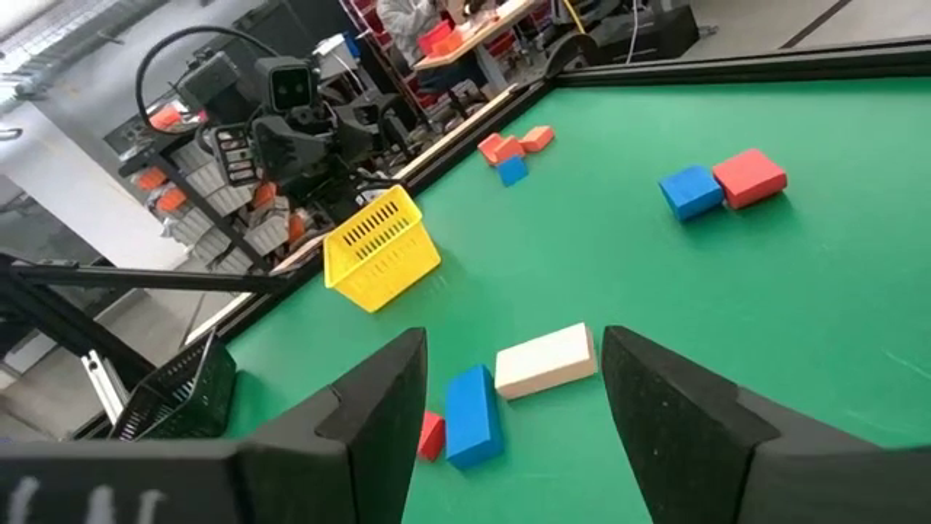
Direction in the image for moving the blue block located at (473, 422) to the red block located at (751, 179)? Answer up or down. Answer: up
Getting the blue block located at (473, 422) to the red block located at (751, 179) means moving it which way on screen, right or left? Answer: right
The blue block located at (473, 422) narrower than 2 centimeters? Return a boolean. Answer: false
